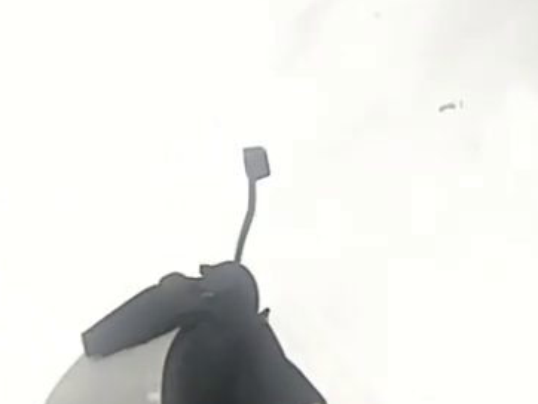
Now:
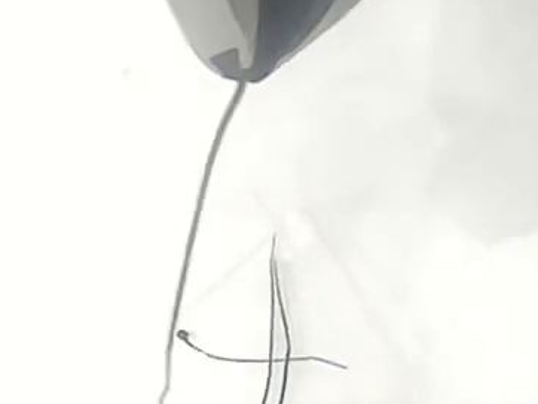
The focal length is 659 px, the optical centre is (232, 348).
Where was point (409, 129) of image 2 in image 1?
[375, 232]
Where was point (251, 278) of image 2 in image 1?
hidden
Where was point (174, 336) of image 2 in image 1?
out of view
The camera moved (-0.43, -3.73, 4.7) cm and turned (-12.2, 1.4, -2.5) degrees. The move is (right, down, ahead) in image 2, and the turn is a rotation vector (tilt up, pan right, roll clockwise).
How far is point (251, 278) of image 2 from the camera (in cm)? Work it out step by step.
In image 1: hidden, so can't triangulate
Depth by eye ≈ 32.6 cm
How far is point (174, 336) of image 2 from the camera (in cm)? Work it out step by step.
In image 1: out of view, so can't triangulate
Depth by eye ≈ 35.4 cm
